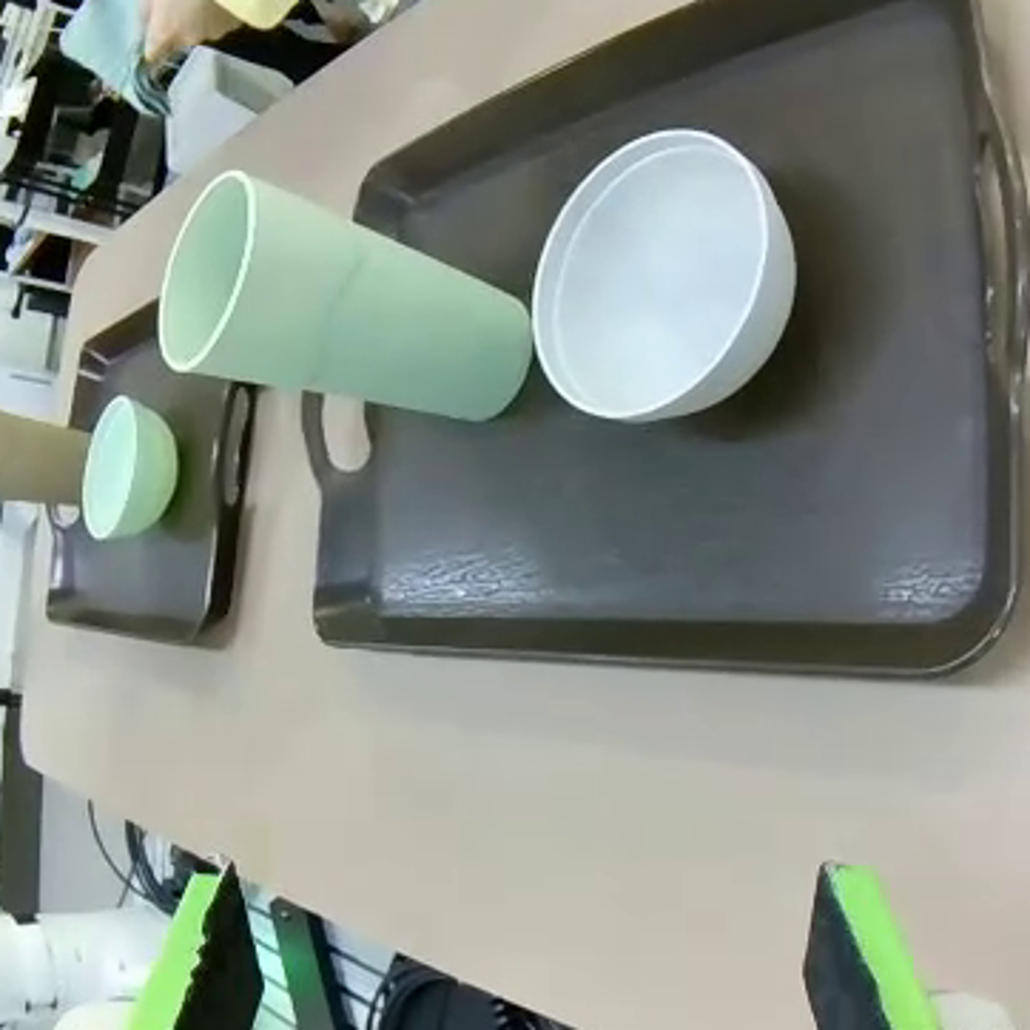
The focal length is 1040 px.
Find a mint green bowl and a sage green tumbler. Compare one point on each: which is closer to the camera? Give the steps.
Mint green bowl: at (135, 465), depth: about 72.1 cm
Sage green tumbler: at (285, 294), depth: about 38.6 cm
Comparison: 38.6 < 72.1
Answer: sage green tumbler
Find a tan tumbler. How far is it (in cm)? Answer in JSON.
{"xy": [1, 456], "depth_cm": 80.6}
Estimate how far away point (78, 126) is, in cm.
261.9
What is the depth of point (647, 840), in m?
0.417
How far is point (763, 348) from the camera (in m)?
0.346
